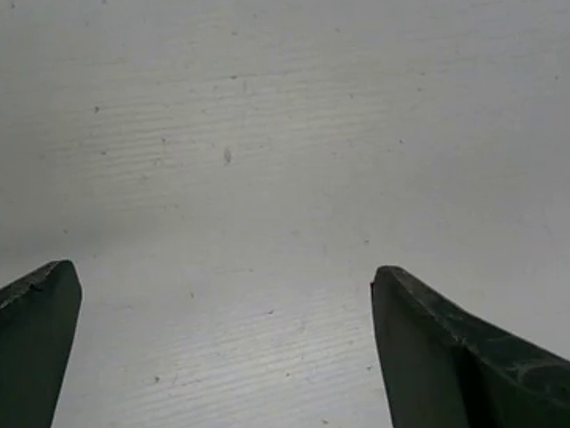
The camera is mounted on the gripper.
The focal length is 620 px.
Q1. Give me the depth of the spot at pixel <150, 344>. In cm, please. A rough figure will do. Answer in JSON.
A1. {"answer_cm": 31}

Q2. How far does the spot at pixel <199, 35> lie from the point of view of this shot (cm)? A rough figure will do. Answer in JSON.
A2. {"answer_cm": 31}

Q3. depth check: the spot at pixel <13, 22> vs the spot at pixel <408, 246>, which is farther
Answer in JSON.
A3. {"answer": "spot at pixel <408, 246>"}

Q4. What's the depth to the spot at pixel <210, 185> (cm)? A rough figure will do. Answer in JSON.
A4. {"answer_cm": 31}

Q5. Who's farther from the camera here, the spot at pixel <423, 242> or the spot at pixel <139, 80>? Answer in JSON.
A5. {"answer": "spot at pixel <423, 242>"}

